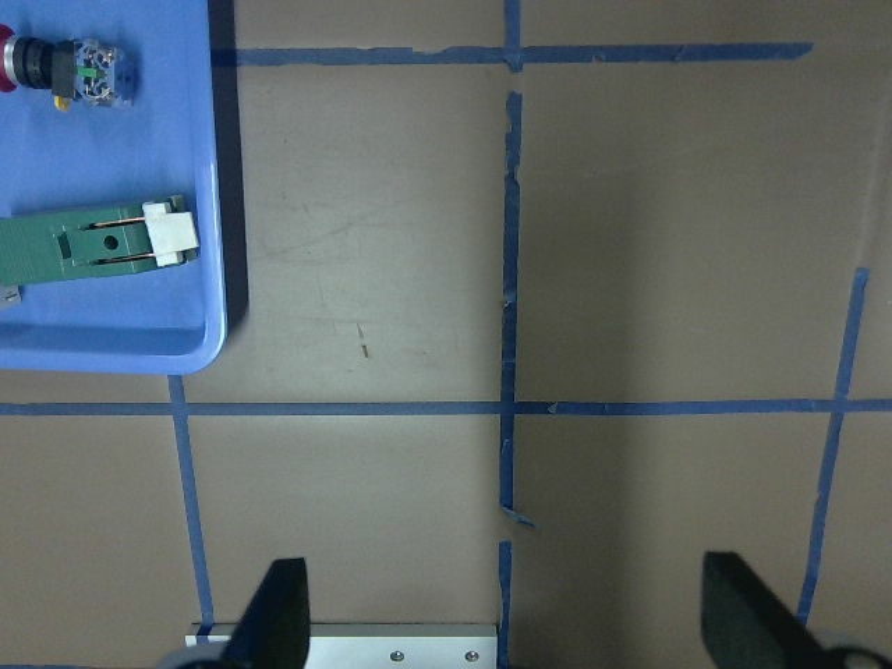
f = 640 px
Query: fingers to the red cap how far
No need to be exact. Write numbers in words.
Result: Forty-two centimetres
